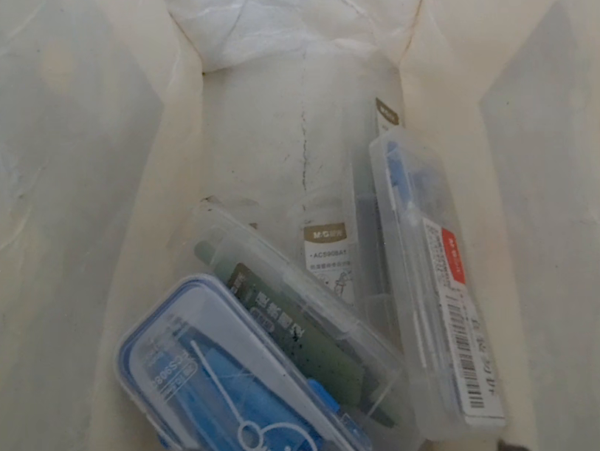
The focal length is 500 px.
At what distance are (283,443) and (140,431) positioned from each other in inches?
2.38

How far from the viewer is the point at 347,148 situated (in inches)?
9.68

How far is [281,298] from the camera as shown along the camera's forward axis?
207mm

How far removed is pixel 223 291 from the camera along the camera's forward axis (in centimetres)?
20.3

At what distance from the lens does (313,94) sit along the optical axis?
0.851ft

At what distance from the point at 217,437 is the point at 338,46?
18.4 cm

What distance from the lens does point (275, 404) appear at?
18.8cm

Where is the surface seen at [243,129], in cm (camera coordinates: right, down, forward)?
(-2.8, -4.7, 26.0)

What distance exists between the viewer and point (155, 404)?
198mm

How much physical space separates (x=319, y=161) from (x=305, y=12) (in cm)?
7.2

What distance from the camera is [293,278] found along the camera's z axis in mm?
208

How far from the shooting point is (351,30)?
249mm

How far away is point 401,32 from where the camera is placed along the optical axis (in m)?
0.238

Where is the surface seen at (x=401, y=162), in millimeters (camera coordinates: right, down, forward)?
(44, -25, 207)

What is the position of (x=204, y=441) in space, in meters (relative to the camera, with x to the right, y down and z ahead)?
(-0.034, 0.074, 0.193)
